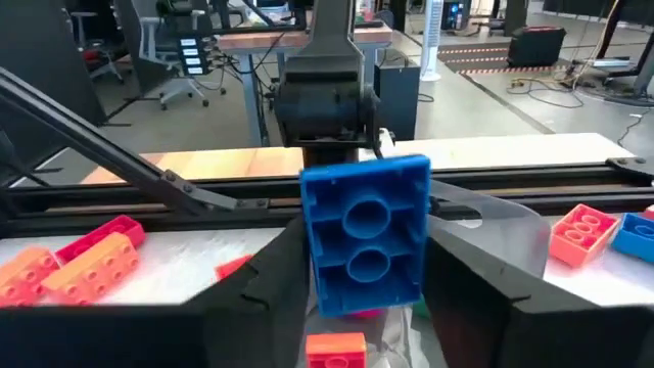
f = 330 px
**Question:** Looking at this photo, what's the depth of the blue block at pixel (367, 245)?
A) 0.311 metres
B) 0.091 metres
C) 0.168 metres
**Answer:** B) 0.091 metres

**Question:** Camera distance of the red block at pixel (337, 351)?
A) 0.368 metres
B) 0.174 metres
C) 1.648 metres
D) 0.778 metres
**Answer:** B) 0.174 metres

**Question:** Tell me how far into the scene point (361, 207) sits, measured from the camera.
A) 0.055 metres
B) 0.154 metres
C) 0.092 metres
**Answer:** C) 0.092 metres

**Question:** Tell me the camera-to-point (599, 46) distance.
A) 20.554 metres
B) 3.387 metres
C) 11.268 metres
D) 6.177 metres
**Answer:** B) 3.387 metres

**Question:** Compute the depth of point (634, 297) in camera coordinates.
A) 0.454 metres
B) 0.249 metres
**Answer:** B) 0.249 metres

